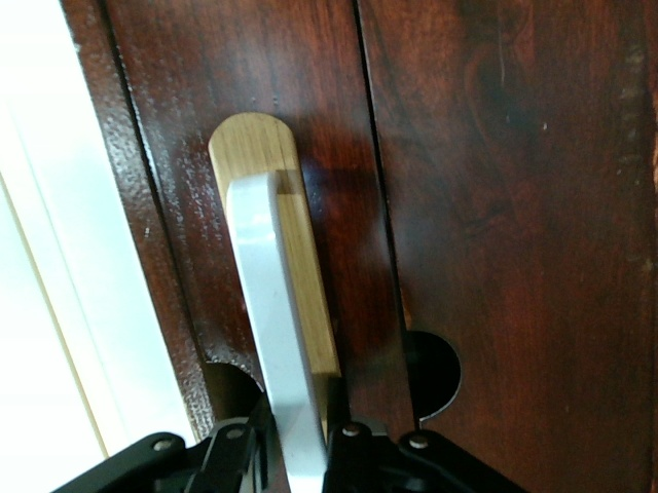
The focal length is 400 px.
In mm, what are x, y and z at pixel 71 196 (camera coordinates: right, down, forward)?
(-97, -21, 147)

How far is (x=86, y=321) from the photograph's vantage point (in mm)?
160

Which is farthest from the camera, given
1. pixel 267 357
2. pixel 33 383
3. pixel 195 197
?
pixel 33 383

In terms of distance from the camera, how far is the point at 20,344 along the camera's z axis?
0.534ft

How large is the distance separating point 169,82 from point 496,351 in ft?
0.52

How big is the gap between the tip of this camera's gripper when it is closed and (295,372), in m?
0.04

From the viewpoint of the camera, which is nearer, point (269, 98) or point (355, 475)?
point (355, 475)

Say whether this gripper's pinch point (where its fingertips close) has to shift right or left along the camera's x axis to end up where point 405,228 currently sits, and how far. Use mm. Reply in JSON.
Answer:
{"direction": "right", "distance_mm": 39}

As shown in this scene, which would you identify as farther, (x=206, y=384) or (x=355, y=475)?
(x=206, y=384)

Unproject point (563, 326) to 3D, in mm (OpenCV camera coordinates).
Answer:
(93, 29, 159)

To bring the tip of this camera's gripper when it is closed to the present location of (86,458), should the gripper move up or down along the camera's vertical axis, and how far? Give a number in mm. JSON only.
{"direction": "down", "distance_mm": 40}

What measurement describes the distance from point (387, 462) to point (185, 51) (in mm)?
142

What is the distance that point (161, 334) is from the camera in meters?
0.16

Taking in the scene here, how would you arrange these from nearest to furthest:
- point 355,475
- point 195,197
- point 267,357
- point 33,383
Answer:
point 355,475 → point 267,357 → point 195,197 → point 33,383

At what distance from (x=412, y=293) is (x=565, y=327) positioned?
0.06 meters

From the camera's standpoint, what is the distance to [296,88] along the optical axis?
0.14 meters

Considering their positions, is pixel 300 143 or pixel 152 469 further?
pixel 300 143

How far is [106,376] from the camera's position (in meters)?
0.17

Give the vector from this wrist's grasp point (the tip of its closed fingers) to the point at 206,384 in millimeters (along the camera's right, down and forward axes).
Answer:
(-41, 3, 3)

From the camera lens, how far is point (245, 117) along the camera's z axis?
0.14 metres

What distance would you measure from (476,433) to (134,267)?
0.519ft

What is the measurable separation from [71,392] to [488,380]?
17.6 cm

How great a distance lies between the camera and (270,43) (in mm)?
133

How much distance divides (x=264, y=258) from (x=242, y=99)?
0.06 metres

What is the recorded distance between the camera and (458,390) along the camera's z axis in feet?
0.54

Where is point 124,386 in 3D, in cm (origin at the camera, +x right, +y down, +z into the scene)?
(-8.8, 5.7, 16.8)

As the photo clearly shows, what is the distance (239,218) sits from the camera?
0.12 m
